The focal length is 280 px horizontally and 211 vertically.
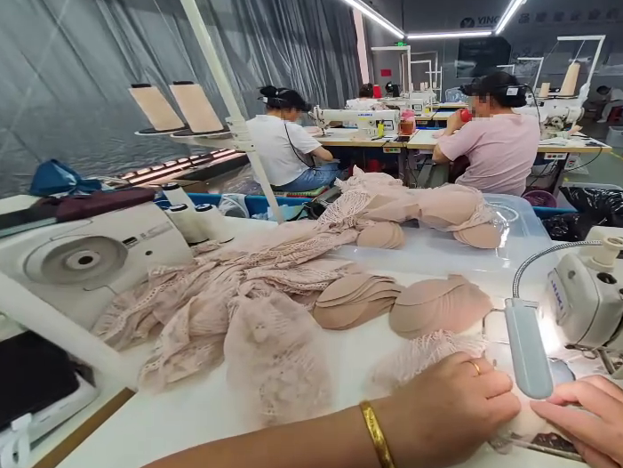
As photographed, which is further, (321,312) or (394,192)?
(394,192)

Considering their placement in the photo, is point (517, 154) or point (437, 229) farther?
point (517, 154)

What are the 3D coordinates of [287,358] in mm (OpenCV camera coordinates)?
(-20, 199, 399)

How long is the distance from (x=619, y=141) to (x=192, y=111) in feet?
15.957

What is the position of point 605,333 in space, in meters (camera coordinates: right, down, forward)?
(0.215, 0.105, 0.163)

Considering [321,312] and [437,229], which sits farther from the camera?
[437,229]

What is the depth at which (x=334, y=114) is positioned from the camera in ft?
5.446

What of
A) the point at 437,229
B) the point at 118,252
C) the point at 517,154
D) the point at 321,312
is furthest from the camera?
the point at 517,154

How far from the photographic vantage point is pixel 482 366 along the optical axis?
0.271m

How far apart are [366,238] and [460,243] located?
0.638ft

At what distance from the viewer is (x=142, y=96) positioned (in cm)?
62.5

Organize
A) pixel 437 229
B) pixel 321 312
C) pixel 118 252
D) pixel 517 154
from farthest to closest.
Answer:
pixel 517 154 → pixel 437 229 → pixel 118 252 → pixel 321 312

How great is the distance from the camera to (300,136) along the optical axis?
136.1 centimetres

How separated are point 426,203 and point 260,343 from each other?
41.1 centimetres

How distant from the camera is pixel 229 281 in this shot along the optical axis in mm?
492

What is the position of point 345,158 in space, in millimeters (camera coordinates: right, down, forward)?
(210, -659, 1800)

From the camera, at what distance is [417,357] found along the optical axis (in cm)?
34.0

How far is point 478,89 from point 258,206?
100.7cm

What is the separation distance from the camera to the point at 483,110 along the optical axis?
88.4 centimetres

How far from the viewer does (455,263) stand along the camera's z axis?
0.473m

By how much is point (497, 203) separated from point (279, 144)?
1108 millimetres

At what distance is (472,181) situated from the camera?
1050 mm

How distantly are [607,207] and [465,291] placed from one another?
1.225 ft
